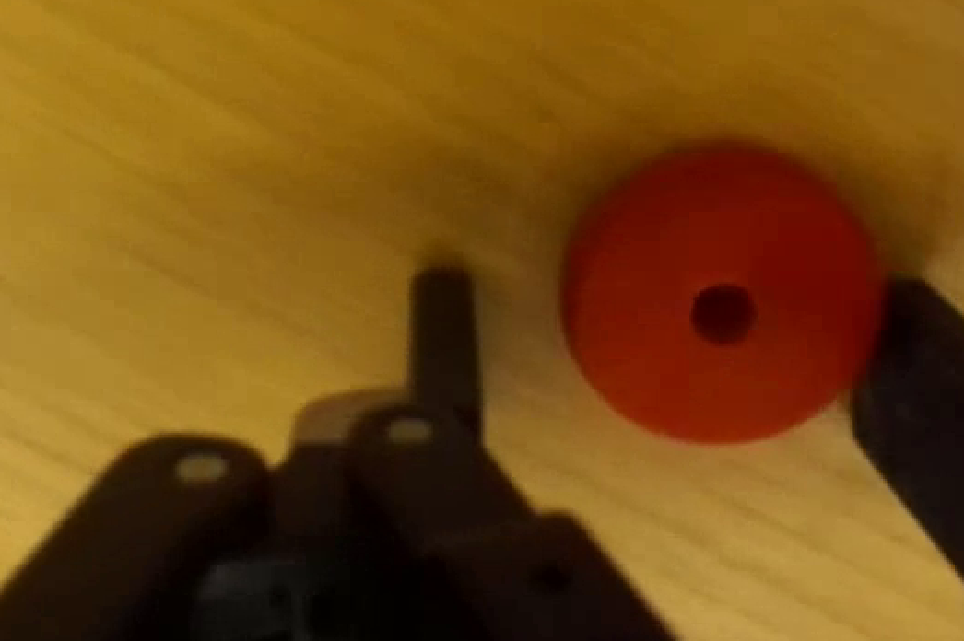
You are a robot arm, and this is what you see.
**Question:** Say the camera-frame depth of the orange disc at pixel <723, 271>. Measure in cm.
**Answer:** It's roughly 15.2cm from the lens.

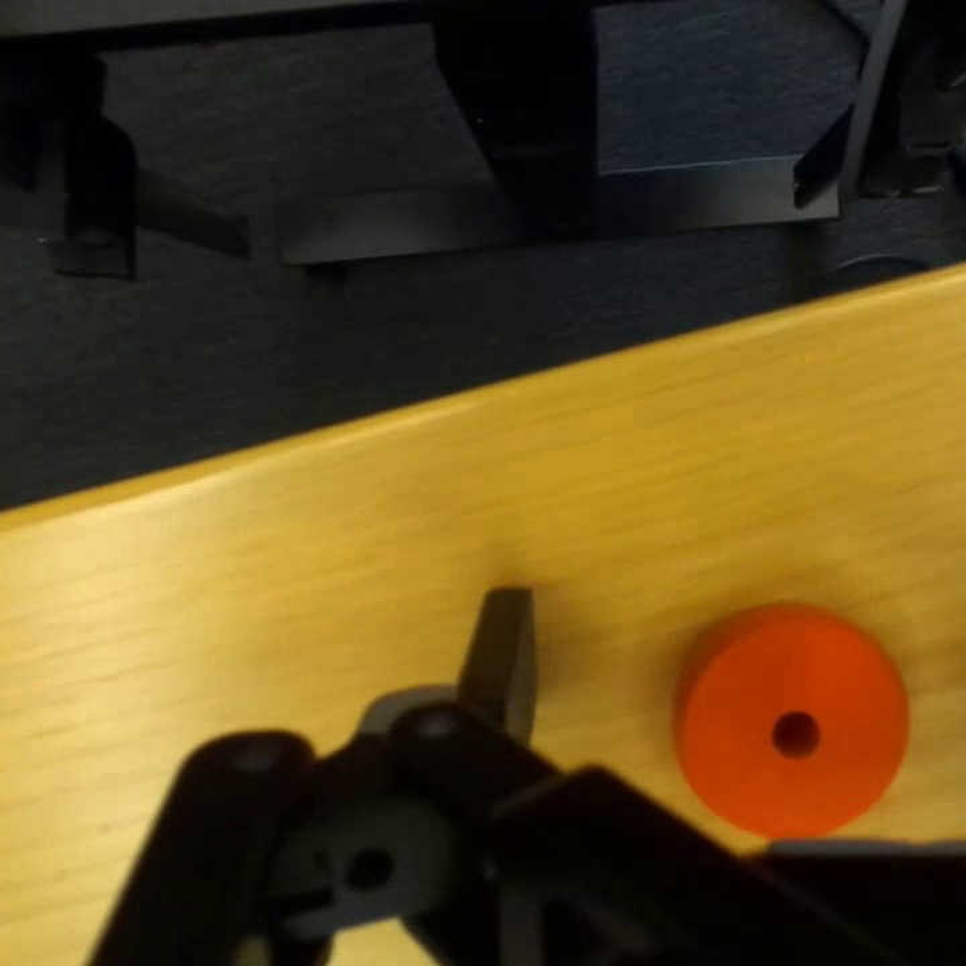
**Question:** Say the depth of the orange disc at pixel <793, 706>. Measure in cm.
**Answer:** It's roughly 15.2cm from the lens.

